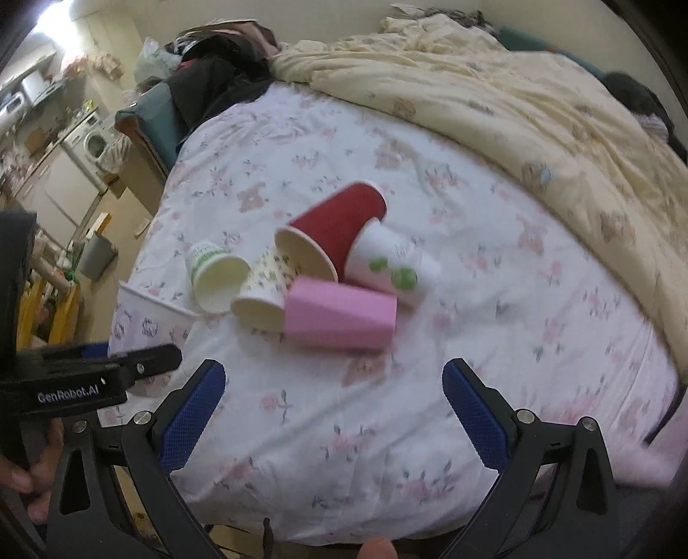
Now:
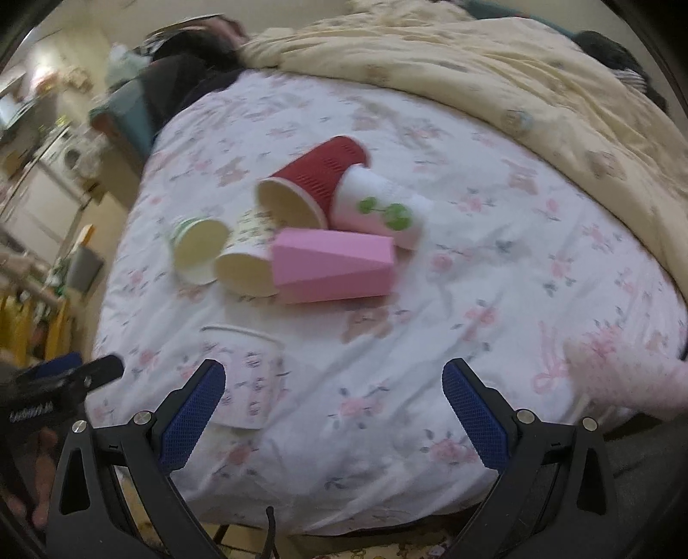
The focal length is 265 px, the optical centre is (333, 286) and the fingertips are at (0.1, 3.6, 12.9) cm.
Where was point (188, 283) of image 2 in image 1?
[204, 310]
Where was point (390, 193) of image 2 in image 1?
[401, 255]
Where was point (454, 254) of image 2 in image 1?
[453, 313]
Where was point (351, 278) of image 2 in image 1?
[355, 334]
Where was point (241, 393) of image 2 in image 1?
[246, 418]
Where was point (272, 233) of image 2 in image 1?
[287, 279]
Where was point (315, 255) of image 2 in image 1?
[325, 310]
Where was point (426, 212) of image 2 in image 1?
[433, 276]
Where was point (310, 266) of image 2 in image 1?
[320, 319]
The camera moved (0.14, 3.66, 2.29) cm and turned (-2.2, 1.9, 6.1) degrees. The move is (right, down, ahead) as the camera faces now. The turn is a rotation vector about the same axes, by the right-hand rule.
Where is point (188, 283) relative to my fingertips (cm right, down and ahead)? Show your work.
Match in image 1: (204, 310)
Lens distortion: too large to triangulate
Depth by eye ≈ 28.1 cm
Right of the camera ≈ -17.2 cm
Down from the camera ≈ -0.4 cm
From the fingertips = (right, down, depth) − fingertips = (-17.2, -0.4, 28.1) − (0.1, 3.6, 12.9) = (-17.3, -4.0, 15.2) cm
Between the fingers? no
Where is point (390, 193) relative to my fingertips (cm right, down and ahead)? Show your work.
Match in image 1: (401, 255)
Lens distortion: too large to triangulate
Depth by eye ≈ 21.6 cm
Right of the camera ≈ 5.0 cm
Down from the camera ≈ -8.1 cm
From the fingertips = (right, down, depth) − fingertips = (5.0, -8.1, 21.6) − (0.1, 3.6, 12.9) = (4.9, -11.7, 8.7) cm
Between the fingers? no
